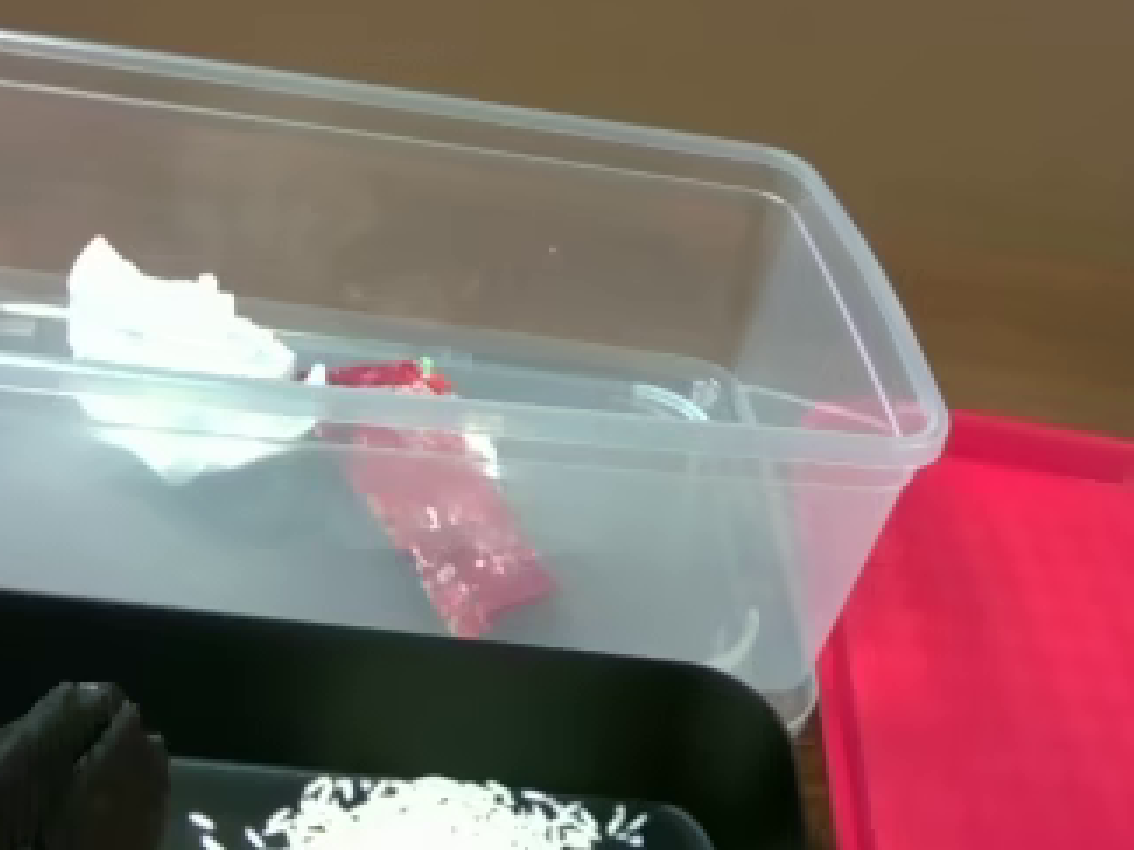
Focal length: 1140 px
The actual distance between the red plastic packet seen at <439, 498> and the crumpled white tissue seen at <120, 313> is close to 0.14 meters.
